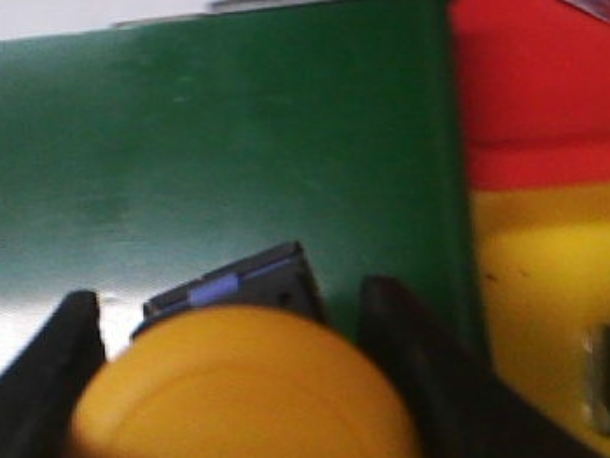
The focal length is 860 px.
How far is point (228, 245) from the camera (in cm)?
26.3
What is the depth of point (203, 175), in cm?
26.9
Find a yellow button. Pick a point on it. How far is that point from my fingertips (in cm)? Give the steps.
Where the fingertips would meet: at (245, 354), depth ≈ 11.7 cm
Yellow button: at (245, 436), depth ≈ 7.9 cm
Ahead = object depth − fingertip depth = 7.9 − 11.7 = -3.8 cm
Right of the fingertips ≈ -0.1 cm
Down from the fingertips ≈ -0.3 cm
Straight-line distance = √(ahead² + right² + down²) = √((-3.8)² + (-0.1)² + (-0.3)²) = 3.8 cm
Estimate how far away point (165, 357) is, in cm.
8.4
